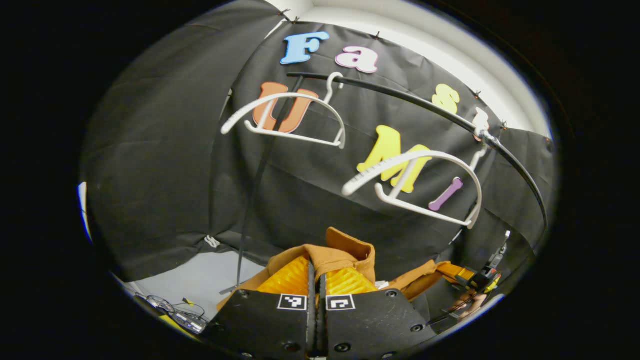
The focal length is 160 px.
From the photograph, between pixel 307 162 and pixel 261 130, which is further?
pixel 307 162

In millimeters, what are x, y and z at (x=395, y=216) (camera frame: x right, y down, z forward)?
(370, 190, 699)

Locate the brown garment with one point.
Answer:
(345, 253)

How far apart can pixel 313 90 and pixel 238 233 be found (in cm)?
105.5

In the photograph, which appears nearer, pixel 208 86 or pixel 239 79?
pixel 208 86

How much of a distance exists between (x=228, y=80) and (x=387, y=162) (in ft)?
2.63

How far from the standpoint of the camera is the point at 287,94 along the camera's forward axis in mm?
190

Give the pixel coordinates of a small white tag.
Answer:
[382, 285]

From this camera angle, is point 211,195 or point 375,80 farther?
point 211,195

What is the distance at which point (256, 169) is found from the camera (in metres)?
0.73

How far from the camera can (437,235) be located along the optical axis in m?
0.70

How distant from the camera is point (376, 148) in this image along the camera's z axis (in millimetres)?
646

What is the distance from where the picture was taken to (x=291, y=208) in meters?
0.77

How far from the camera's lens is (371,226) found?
0.74 meters

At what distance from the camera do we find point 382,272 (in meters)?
0.85

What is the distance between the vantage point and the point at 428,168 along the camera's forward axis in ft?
2.02

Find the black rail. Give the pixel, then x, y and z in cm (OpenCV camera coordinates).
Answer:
(415, 102), at (15.4, -14.7, 19.1)

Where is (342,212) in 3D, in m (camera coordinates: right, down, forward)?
(0.109, 0.162, 0.732)

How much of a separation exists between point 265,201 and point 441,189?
90.5 centimetres

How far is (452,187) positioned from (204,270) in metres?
1.55
